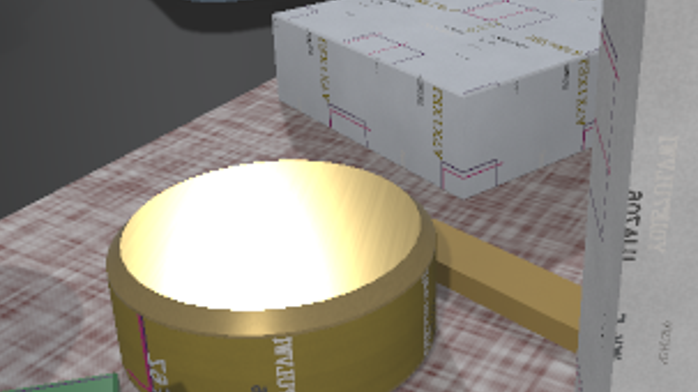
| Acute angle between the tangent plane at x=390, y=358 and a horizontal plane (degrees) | 90 |
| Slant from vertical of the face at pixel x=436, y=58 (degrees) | 90 |
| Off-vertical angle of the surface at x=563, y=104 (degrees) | 0 |
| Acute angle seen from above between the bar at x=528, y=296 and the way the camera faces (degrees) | 41 |
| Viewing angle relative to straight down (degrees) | 62 |
